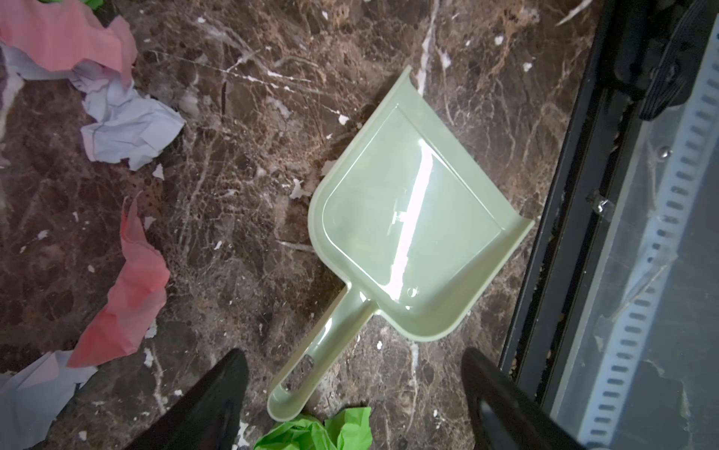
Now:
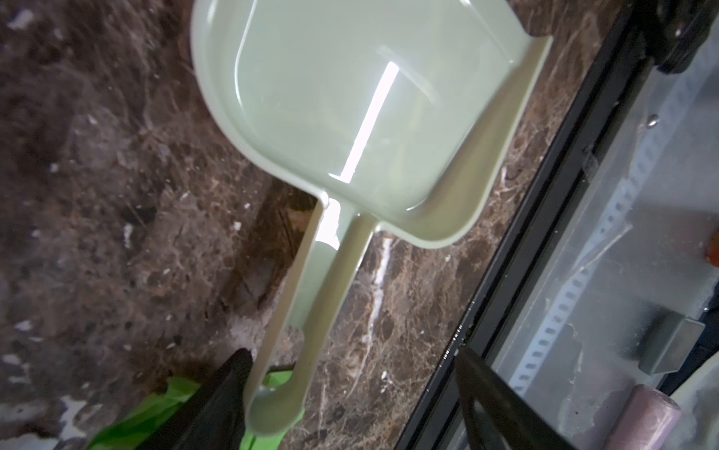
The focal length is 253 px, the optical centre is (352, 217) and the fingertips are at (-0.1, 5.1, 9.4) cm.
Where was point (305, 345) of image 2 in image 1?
[365, 388]
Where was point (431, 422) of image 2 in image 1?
out of view
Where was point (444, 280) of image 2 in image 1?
[471, 331]
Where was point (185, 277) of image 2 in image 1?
[288, 348]
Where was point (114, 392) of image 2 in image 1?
[260, 418]
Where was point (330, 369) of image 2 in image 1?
[388, 407]
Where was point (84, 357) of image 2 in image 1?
[246, 397]
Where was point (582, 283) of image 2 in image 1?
[645, 316]
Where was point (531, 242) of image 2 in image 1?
[556, 287]
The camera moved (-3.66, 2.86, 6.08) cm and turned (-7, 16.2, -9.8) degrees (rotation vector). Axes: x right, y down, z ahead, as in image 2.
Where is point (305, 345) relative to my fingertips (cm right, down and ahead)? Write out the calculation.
Match in image 1: (365, 388)
Lens distortion: small, but non-square pixels can throw off triangulation
Depth ≈ 10.8 cm
Right of the camera ≈ -2.0 cm
Down from the camera ≈ 5.1 cm
From the fingertips = (right, down, depth) - fingertips = (-2.0, 5.1, 10.8) - (-0.1, 5.1, 9.4) = (-1.9, 0.0, 1.4) cm
If I closed now, would that point be between the fingertips? maybe
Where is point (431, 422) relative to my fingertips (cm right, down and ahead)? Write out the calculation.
Match in image 1: out of view, so can't triangulate
Depth ≈ 18.9 cm
Right of the camera ≈ 6.0 cm
Down from the camera ≈ 14.3 cm
From the fingertips = (right, down, depth) - fingertips = (6.0, 14.3, 18.9) - (-0.1, 5.1, 9.4) = (6.1, 9.2, 9.5) cm
If I closed now, would that point be between the fingertips? no
